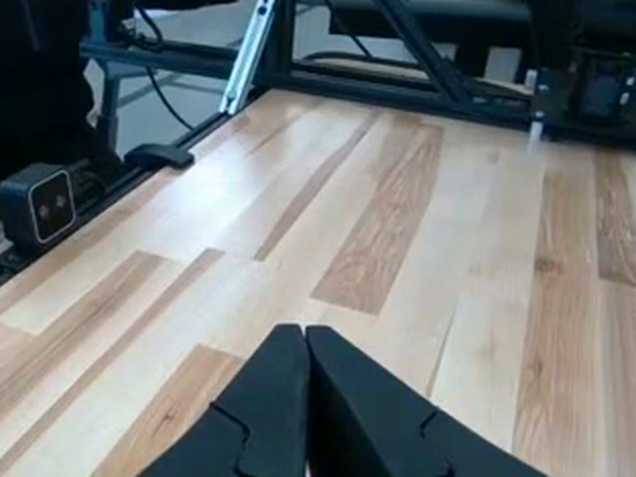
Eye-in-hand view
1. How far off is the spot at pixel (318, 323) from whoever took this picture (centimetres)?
The camera is 41cm from the spot at pixel (318, 323).
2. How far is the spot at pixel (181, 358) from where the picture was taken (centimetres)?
37cm or so.
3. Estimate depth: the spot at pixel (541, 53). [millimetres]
About 1041mm.
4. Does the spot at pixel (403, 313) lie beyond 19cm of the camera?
yep
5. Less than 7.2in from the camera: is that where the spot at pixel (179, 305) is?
nope
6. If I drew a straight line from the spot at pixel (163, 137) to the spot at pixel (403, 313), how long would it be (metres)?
I'd say 0.41m.
